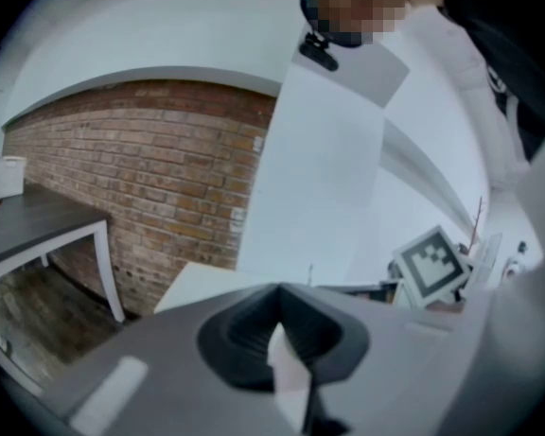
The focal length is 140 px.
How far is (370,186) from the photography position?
43.9cm

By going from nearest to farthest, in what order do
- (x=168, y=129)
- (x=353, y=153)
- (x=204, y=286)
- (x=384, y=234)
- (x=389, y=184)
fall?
(x=204, y=286)
(x=353, y=153)
(x=168, y=129)
(x=389, y=184)
(x=384, y=234)

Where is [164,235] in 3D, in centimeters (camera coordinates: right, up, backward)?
(-48.5, -8.4, -55.3)

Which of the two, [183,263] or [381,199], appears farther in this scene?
[381,199]

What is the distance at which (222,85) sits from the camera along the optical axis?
45.1 centimetres

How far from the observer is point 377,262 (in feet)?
2.48

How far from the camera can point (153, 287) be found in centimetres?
59.1

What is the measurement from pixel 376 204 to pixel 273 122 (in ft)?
2.21

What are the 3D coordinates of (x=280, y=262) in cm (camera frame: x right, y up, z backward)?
(2.5, -14.4, -44.9)

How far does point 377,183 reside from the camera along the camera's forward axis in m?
0.65

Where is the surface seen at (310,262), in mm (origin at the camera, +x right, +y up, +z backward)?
(129, -152, -464)

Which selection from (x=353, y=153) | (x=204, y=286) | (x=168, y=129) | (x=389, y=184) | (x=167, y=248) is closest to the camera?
(x=204, y=286)

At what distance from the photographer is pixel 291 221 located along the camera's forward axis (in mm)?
425

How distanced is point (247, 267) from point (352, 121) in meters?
0.60

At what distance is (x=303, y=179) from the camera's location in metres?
0.40

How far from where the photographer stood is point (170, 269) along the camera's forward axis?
0.59 metres

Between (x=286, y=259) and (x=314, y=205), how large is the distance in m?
0.19

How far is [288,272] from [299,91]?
0.59m

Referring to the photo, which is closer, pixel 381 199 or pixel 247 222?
pixel 247 222

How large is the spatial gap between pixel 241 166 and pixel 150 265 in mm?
648

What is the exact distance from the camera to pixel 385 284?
0.13 m

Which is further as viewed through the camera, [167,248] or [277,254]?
[167,248]

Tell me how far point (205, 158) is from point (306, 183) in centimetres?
41.0
